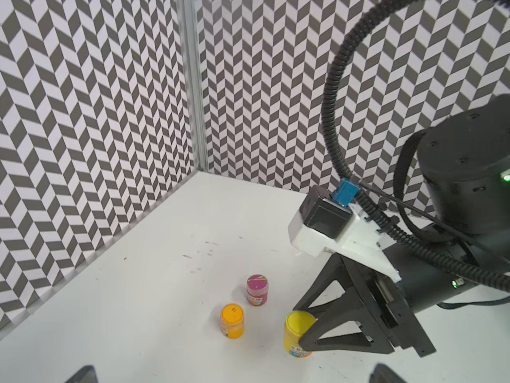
What's the horizontal offset of the yellow paint jar @ (x=292, y=340) from the tool tip in this view? 76 millimeters right
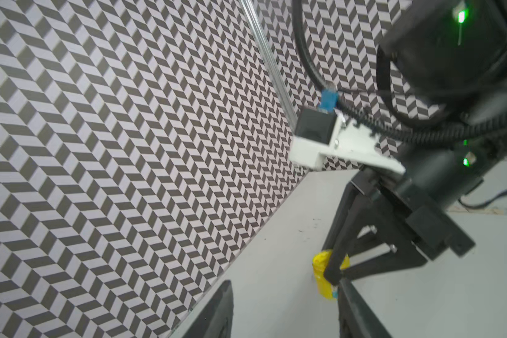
What's the horizontal offset of the small yellow paint jar @ (x=320, y=278) from the tool tip in this view? 42 millimeters right
